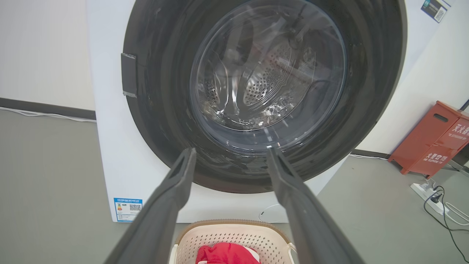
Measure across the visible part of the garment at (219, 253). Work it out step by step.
Physical size ~ 15.6 cm
Edges: (197, 253), (257, 253)
Size in pixels = 257 - 197 = 60 px
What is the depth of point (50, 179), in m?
0.53
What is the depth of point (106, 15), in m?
0.24
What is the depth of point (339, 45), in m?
0.30
